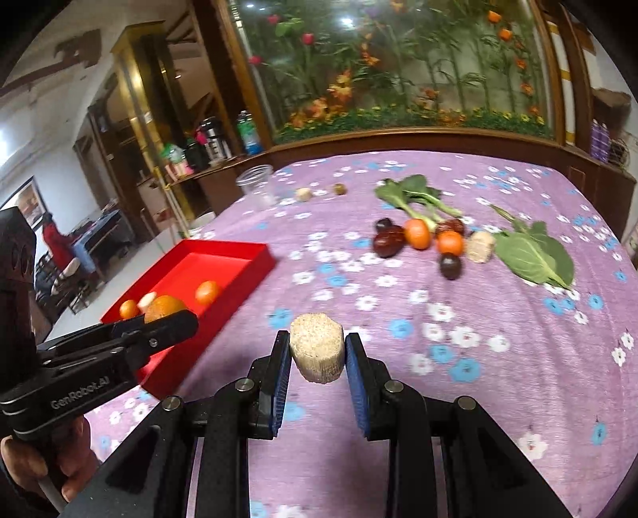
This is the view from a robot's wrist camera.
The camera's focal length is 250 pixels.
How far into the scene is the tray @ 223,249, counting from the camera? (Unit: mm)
Approximately 378 mm
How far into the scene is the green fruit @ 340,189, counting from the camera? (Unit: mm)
Approximately 465 mm
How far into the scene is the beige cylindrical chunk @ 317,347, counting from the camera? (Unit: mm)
Approximately 107 mm
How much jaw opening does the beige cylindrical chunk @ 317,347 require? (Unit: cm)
Approximately 2.5 cm
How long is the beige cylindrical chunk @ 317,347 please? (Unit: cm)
Approximately 3.5 cm
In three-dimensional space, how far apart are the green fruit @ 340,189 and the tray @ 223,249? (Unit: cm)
Approximately 25.2 cm
